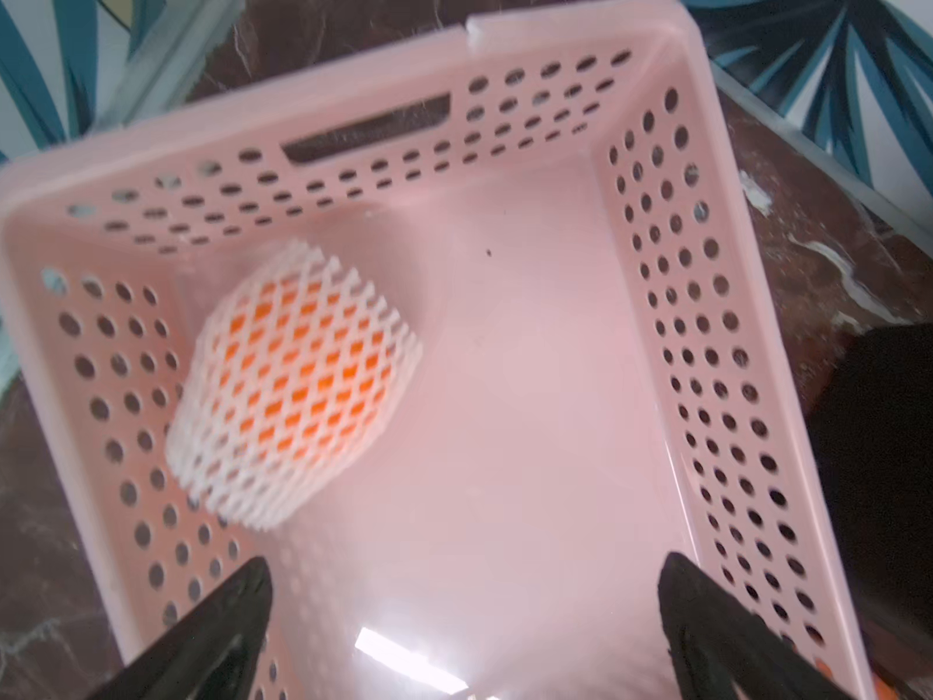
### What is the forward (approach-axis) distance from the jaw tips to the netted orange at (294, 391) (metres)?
0.061 metres forward.

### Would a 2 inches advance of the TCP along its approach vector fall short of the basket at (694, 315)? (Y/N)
Y

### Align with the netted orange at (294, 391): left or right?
Left.

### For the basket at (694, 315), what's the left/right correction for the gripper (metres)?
For the basket at (694, 315): 0.103 metres to the right.

